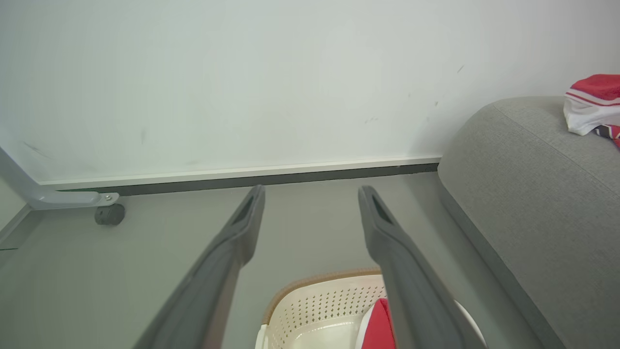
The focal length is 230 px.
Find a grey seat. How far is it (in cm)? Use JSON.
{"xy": [530, 175], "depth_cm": 40.6}
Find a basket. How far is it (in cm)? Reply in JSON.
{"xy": [317, 309], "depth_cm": 43.4}
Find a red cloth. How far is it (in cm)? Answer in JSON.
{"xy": [379, 332], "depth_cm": 40.8}
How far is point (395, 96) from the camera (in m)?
0.602
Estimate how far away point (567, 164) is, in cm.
36.4
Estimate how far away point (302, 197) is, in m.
0.702
